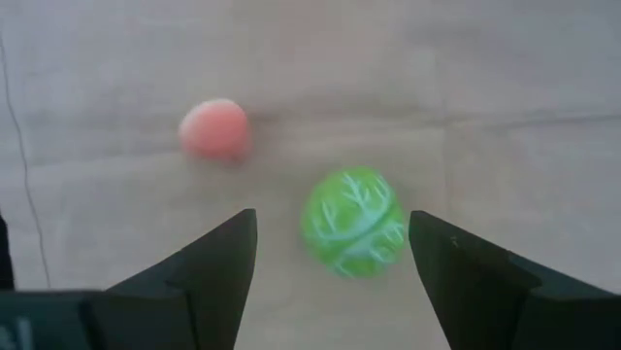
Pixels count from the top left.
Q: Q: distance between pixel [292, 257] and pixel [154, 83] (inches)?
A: 4.5
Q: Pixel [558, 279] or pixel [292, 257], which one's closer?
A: pixel [558, 279]
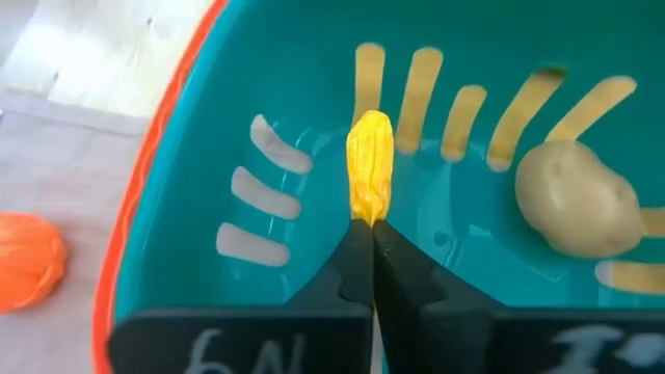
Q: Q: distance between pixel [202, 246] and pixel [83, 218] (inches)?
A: 4.7
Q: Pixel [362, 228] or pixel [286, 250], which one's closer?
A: pixel [362, 228]
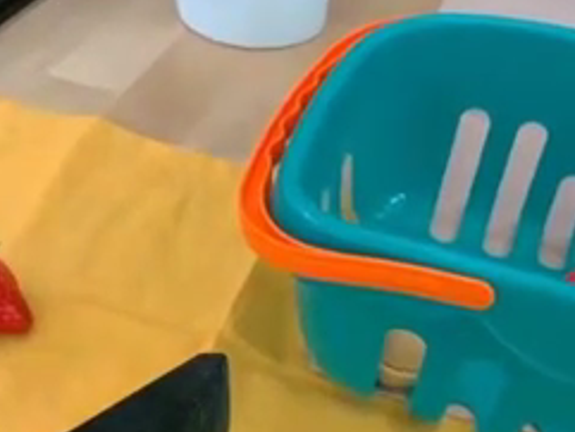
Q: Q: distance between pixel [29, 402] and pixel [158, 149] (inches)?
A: 6.0
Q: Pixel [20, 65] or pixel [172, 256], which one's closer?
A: pixel [172, 256]
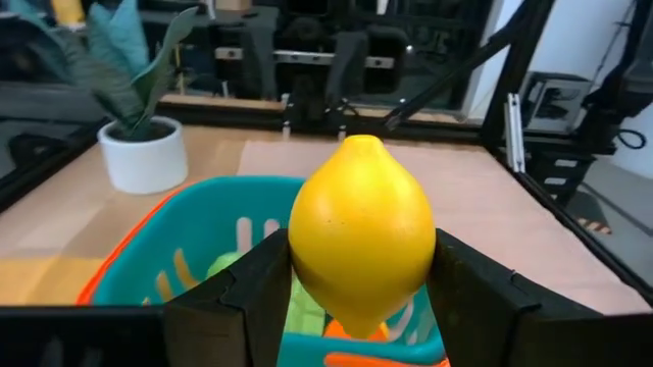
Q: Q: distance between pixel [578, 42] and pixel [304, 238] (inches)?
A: 138.9
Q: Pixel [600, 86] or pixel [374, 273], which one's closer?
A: pixel [374, 273]
